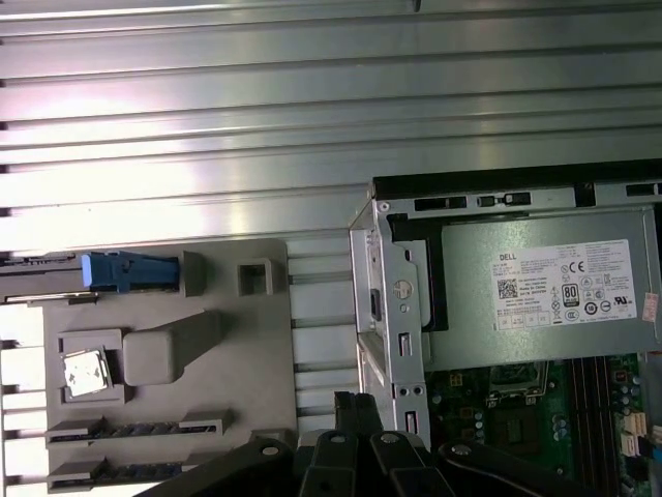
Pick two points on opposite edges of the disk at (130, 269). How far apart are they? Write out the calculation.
Actual span ~ 2.4 cm
Edge pixels: (130, 253), (130, 291)
Span in pixels = 291 - 253 = 38 px
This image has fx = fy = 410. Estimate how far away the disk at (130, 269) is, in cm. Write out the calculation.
Depth = focal length * actual span / span in pixels = 410 * 2.4 / 38 = 25.9 cm
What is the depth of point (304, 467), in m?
0.106
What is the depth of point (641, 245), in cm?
21.9
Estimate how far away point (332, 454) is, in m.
0.102
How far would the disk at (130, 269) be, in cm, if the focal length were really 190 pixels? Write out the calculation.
Depth = focal length * actual span / span in pixels = 190 * 2.4 / 38 = 12.0 cm
